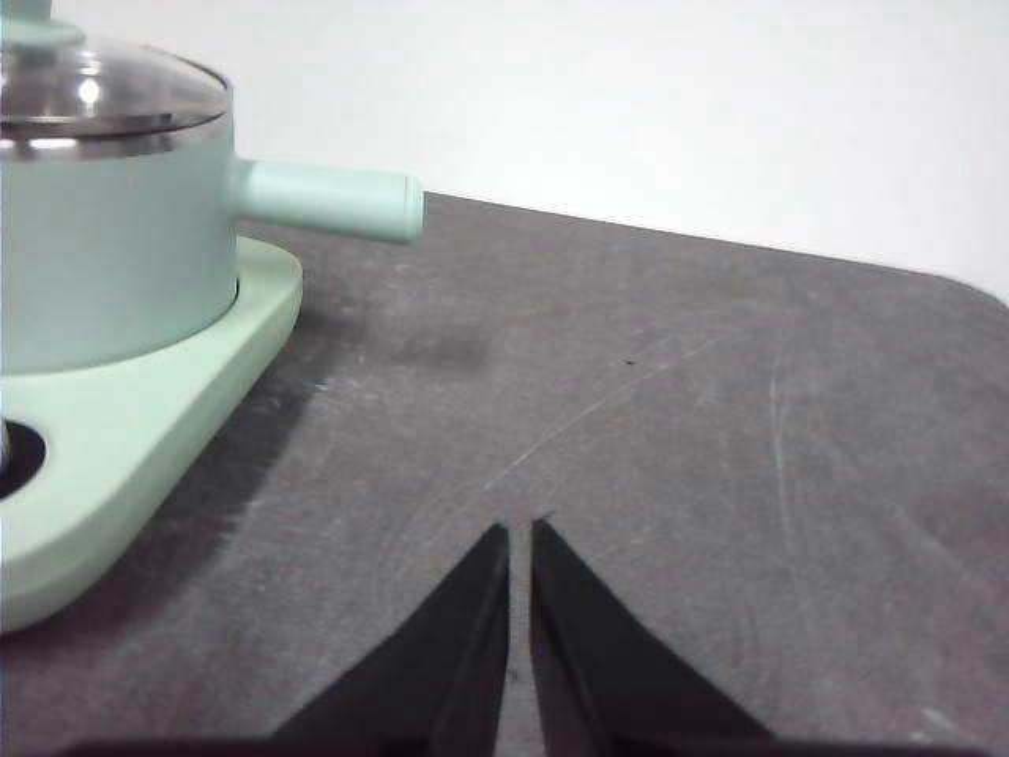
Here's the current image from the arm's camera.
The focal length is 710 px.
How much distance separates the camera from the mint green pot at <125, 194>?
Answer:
about 25.5 centimeters
